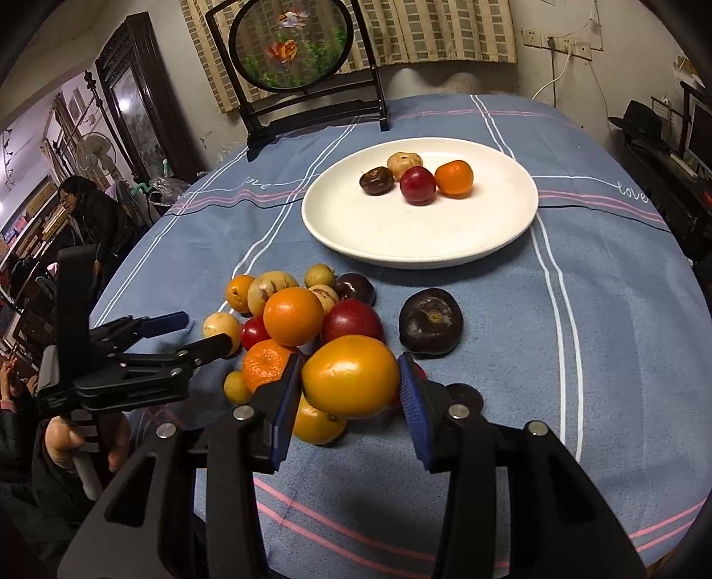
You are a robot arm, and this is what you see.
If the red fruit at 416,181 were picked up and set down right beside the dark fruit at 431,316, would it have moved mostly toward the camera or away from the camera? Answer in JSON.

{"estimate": "toward the camera"}

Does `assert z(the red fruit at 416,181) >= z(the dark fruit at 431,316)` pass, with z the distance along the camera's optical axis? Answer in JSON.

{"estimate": "yes"}

